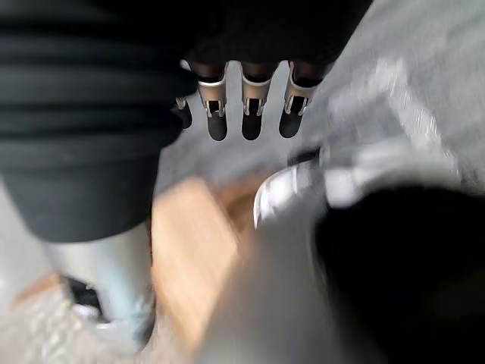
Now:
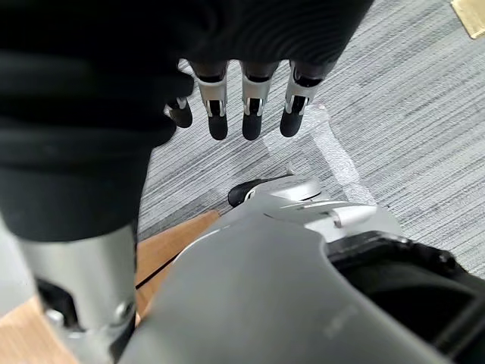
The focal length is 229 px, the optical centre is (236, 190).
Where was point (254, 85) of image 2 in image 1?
on the gripper
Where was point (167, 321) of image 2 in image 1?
moved
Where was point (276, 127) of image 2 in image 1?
[345, 89]
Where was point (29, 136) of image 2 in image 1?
on the gripper
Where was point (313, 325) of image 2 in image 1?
moved
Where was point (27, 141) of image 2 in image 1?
on the gripper
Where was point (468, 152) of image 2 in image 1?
out of view
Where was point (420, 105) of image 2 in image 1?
out of view
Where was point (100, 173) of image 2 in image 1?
on the gripper
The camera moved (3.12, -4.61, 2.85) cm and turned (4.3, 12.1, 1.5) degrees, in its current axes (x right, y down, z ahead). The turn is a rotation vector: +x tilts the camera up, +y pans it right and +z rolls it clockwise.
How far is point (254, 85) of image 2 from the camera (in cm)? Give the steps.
In image 1: it moves with the camera, so can't triangulate
Estimated depth ≈ 14.1 cm
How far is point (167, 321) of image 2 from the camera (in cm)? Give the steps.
In image 1: it moved, so can't triangulate
Estimated depth ≈ 7.8 cm
